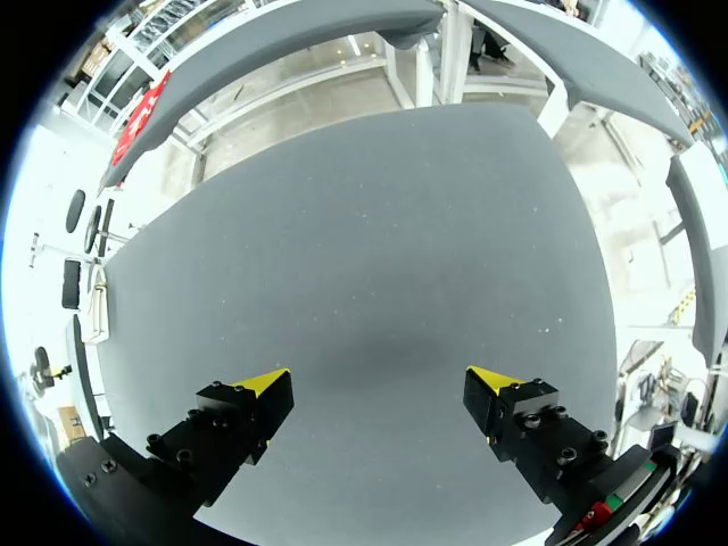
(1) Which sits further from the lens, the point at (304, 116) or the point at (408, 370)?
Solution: the point at (304, 116)
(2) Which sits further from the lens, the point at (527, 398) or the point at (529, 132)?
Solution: the point at (529, 132)
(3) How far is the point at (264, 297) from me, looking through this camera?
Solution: approx. 9.7 inches
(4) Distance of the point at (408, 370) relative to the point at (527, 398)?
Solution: approx. 6.4 inches
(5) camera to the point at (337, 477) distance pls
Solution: approx. 8.1 inches
